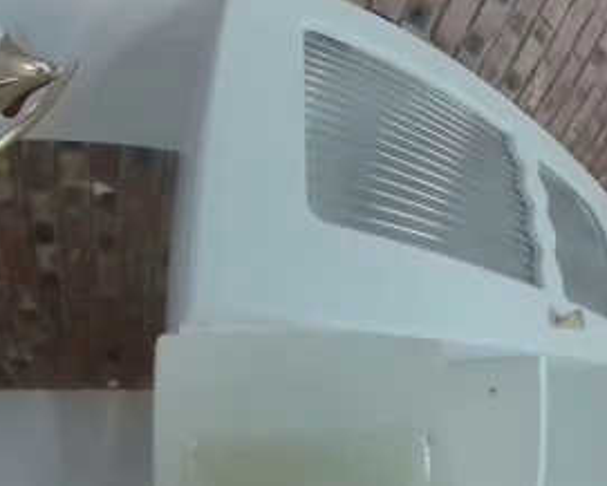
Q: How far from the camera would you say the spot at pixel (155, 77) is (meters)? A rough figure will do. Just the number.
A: 0.33
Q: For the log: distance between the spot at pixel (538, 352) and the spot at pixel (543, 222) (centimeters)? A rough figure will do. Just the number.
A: 13
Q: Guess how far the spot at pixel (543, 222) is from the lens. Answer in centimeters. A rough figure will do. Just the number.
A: 31
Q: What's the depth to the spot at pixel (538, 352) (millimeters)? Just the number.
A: 246
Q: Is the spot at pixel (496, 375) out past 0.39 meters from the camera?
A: No
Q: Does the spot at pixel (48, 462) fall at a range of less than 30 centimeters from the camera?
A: No
